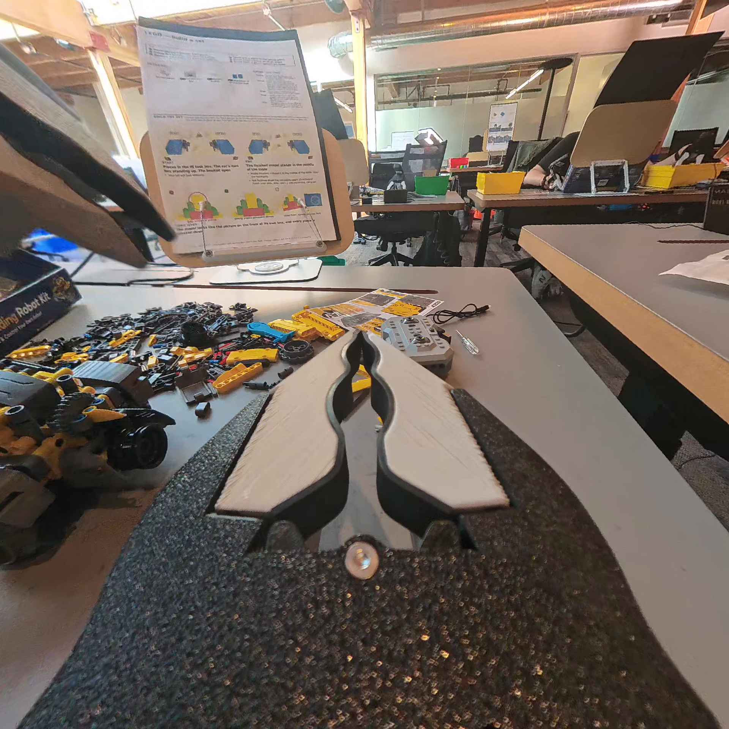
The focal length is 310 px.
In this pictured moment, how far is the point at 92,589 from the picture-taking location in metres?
0.167

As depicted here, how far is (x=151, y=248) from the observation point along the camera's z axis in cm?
243.4

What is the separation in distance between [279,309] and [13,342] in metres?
0.345

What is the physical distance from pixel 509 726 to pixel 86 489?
11.03 inches

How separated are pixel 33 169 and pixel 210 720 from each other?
195 millimetres

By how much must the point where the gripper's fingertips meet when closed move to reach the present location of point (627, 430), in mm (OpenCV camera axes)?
(216, 68, 97)

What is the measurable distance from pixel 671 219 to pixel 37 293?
2253 mm

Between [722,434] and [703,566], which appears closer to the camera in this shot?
[703,566]

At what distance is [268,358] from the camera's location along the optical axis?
35.7cm

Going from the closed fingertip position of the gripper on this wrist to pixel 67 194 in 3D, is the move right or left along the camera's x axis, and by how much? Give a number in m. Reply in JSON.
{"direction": "left", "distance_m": 0.130}

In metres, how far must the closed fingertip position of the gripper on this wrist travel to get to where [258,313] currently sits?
0.384

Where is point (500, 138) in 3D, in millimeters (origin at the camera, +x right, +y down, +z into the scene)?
(1572, -2622, 3541)

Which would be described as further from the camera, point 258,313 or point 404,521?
point 258,313

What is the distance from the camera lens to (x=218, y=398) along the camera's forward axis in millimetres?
306

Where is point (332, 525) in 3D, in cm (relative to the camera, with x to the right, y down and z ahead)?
(-2.0, 10.1, 19.2)

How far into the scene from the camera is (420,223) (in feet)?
6.030

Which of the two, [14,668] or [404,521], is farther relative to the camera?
[14,668]

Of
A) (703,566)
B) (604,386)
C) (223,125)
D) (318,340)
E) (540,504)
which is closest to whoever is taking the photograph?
(540,504)

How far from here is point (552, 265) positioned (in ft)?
1.463

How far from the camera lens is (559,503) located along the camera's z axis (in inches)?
2.56

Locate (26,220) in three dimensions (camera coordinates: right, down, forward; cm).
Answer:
(-14.7, -6.3, 13.2)

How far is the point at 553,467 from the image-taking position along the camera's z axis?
0.223 m

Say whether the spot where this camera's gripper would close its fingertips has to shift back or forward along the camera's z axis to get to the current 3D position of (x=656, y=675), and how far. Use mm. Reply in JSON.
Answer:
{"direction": "back", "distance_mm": 110}

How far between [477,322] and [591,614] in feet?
1.353

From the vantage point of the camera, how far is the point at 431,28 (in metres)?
4.938

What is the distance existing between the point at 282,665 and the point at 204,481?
0.040m

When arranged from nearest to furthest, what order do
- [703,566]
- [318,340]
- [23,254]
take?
[703,566], [318,340], [23,254]
